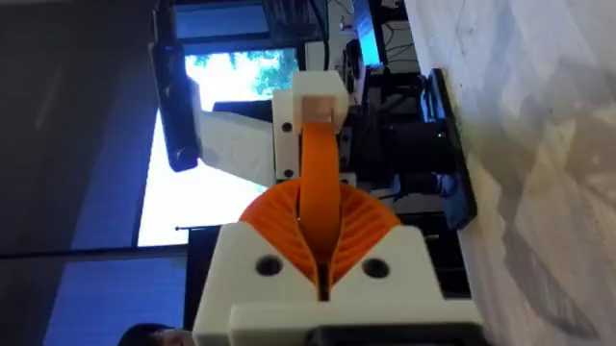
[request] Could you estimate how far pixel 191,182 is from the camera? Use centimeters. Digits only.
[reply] 247.5
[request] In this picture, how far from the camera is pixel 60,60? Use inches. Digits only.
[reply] 108.4
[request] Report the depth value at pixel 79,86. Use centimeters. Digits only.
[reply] 268.0
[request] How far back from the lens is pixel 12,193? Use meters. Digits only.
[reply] 2.325
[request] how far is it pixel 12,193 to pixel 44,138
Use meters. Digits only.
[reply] 0.421
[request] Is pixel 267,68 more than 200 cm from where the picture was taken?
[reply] yes
